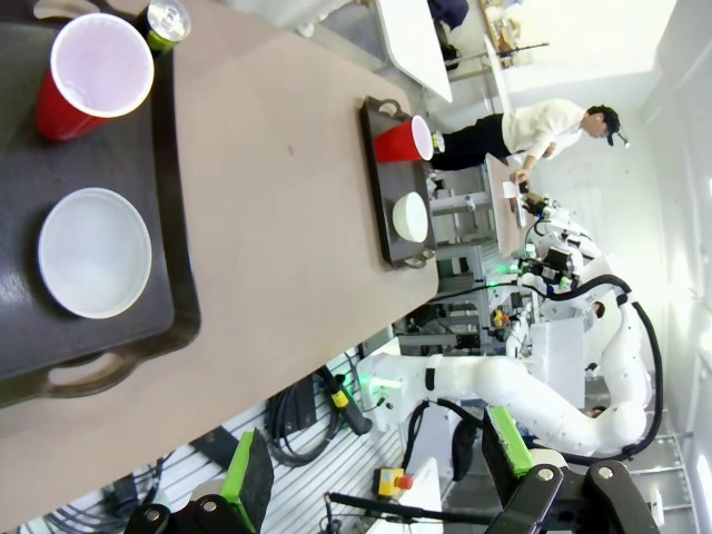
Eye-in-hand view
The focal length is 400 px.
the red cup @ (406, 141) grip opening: 8.4 cm
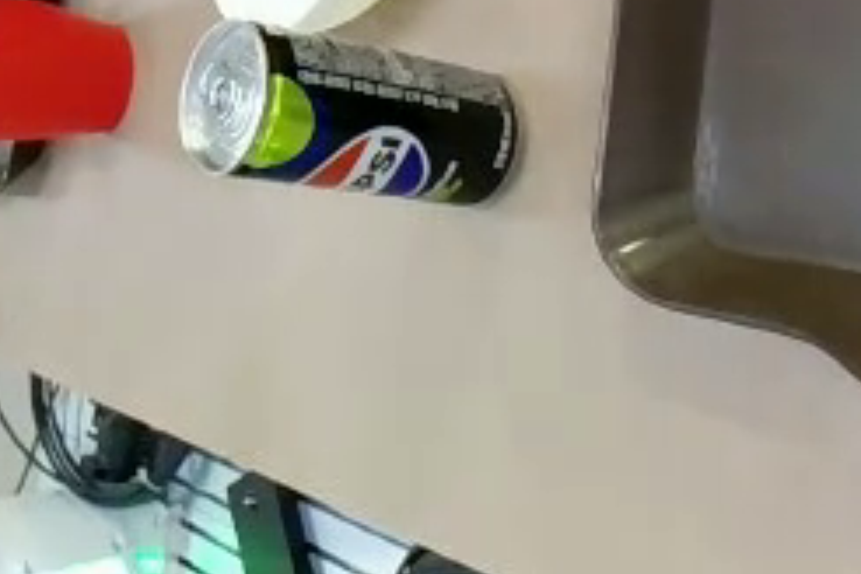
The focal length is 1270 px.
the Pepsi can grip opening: 4.8 cm
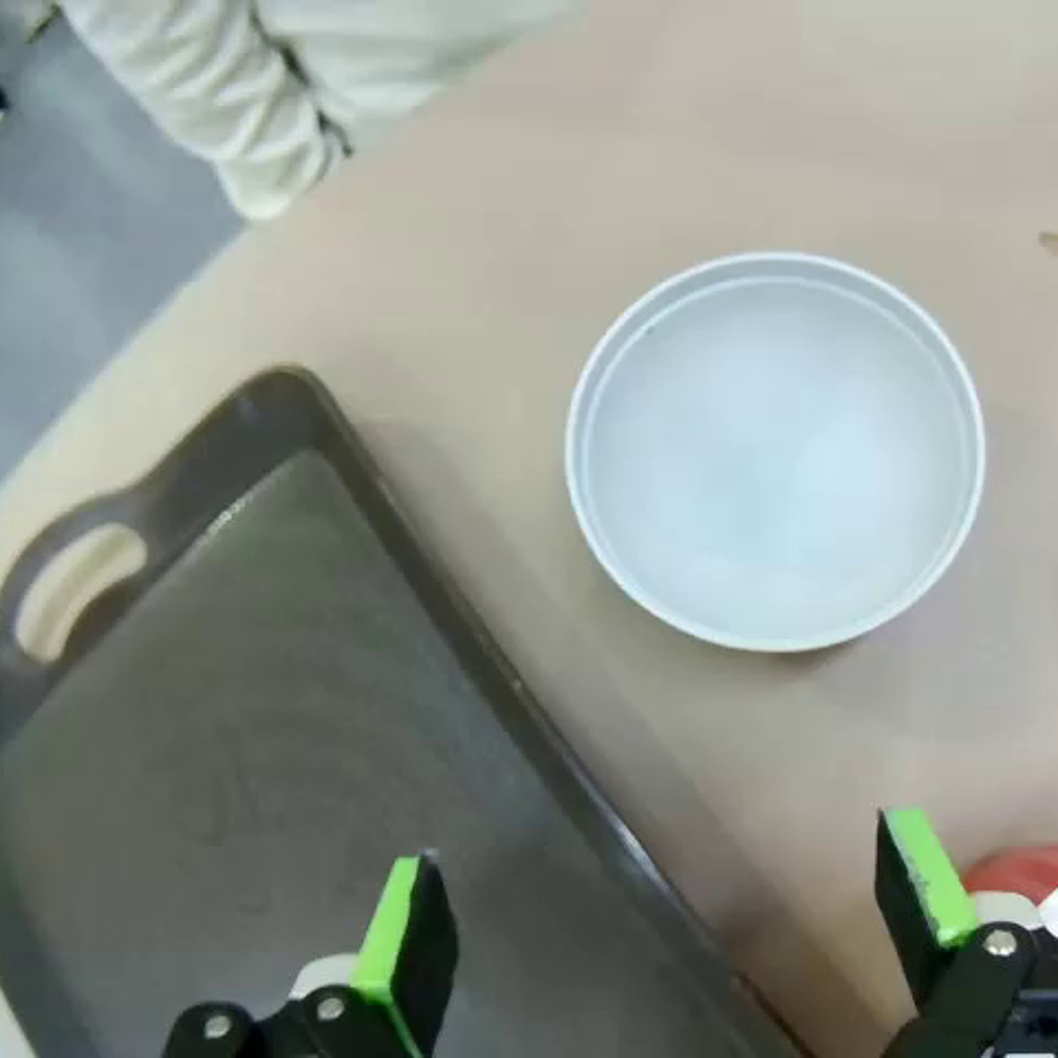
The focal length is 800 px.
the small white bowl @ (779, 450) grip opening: 11.0 cm
